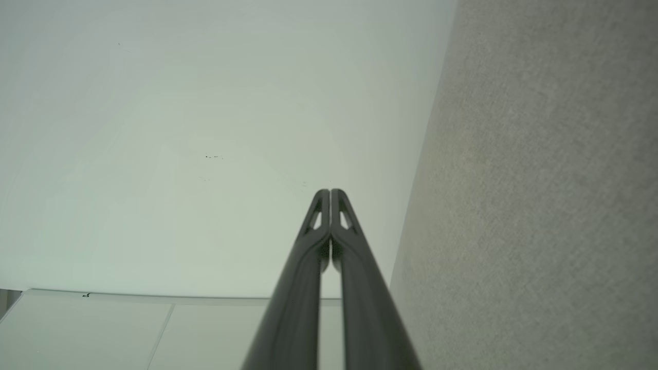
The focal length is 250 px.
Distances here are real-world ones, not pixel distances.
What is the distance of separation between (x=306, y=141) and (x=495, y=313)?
52.0 centimetres

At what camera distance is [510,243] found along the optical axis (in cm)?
19.0

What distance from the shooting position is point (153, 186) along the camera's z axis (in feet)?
2.274

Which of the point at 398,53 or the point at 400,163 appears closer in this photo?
the point at 398,53

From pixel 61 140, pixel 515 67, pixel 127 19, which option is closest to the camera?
pixel 515 67

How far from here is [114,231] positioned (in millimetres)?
771

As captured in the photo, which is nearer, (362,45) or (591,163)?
(591,163)

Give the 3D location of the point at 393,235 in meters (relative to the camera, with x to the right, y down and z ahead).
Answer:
(0.201, 0.164, 0.772)

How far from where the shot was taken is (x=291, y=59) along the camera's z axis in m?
0.532

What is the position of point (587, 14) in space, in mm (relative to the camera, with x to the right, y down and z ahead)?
(145, -94, 129)

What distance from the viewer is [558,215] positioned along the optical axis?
151mm

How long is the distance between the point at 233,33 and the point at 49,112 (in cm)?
53.2

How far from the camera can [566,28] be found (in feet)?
0.467

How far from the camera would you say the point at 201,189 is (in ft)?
2.317

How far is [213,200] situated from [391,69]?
0.580 meters

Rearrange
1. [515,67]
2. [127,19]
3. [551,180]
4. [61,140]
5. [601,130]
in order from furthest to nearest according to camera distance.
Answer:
[61,140]
[127,19]
[515,67]
[551,180]
[601,130]

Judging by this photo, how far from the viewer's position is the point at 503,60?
0.655ft

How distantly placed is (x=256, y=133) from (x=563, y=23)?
0.582 meters

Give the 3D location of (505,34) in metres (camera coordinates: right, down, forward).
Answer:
(0.144, -0.120, 0.196)

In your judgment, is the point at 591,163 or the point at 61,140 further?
the point at 61,140

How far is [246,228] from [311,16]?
582 millimetres

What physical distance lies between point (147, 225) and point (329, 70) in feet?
2.314

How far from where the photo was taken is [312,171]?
0.684 meters
